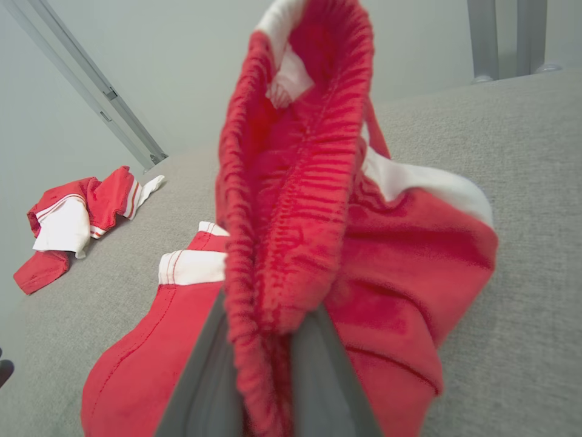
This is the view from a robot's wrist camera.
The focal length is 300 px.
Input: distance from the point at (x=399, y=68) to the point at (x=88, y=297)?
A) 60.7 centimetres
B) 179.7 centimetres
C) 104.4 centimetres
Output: A) 60.7 centimetres
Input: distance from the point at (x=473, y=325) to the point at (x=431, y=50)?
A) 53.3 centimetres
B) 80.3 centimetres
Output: A) 53.3 centimetres
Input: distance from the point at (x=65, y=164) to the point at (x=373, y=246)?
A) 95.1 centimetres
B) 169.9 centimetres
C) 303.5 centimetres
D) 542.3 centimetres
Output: A) 95.1 centimetres
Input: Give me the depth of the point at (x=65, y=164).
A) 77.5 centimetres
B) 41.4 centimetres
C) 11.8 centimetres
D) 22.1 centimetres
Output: A) 77.5 centimetres
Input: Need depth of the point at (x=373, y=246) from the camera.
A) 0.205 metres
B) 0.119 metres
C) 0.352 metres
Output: B) 0.119 metres
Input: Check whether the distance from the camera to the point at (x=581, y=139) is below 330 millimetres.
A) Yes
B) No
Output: A) Yes
